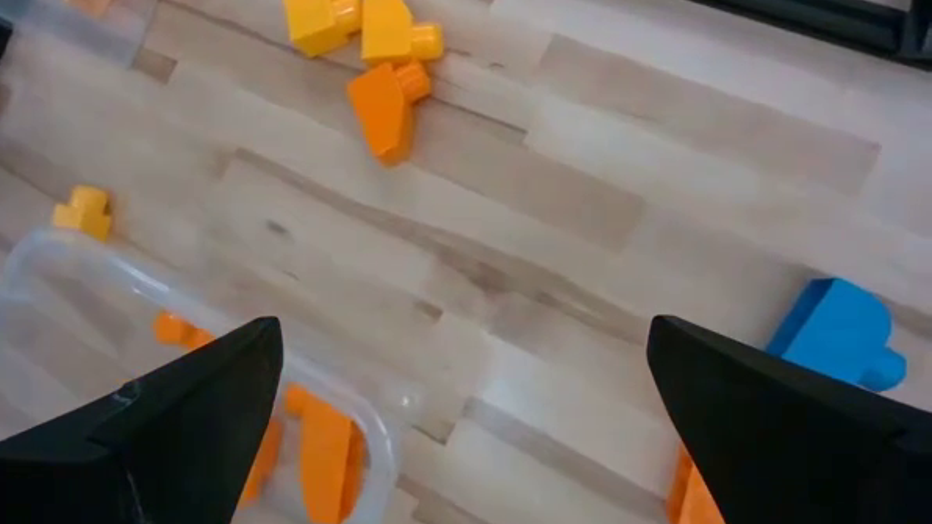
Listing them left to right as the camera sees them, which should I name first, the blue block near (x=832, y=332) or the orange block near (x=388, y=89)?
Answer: the orange block
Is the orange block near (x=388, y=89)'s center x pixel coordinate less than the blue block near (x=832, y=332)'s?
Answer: yes
